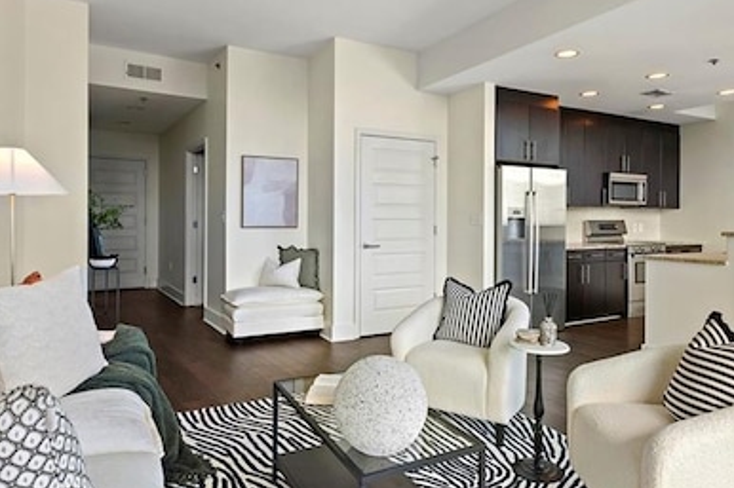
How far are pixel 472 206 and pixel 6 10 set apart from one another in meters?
3.94

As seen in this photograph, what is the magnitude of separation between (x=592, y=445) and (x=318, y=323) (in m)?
3.46

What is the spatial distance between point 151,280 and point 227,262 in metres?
4.10

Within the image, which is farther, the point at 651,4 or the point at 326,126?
the point at 326,126

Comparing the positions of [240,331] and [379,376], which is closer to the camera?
[379,376]

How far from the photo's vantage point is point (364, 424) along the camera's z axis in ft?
5.23

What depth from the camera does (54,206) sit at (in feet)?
13.5

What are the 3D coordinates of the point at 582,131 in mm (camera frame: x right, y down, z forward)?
(2604, -1360, 6085)

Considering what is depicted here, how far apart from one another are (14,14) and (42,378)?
2880 millimetres

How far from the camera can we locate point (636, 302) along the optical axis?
6232mm

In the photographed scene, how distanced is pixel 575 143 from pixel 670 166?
5.91ft

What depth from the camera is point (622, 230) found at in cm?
680

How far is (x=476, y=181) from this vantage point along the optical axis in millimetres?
4988

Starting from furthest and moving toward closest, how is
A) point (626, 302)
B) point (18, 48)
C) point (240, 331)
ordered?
point (626, 302) > point (240, 331) > point (18, 48)

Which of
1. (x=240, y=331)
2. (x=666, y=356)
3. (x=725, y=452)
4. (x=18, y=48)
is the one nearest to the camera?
(x=725, y=452)

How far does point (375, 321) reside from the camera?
203 inches

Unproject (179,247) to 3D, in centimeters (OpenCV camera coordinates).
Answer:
(-261, 4, 729)

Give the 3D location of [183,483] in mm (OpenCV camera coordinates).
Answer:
(-786, 1024, 2293)

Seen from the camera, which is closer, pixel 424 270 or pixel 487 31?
pixel 487 31

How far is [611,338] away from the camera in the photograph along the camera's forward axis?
5050mm

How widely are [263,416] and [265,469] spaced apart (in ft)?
2.09

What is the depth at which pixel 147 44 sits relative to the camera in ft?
16.5

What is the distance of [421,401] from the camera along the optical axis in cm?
164
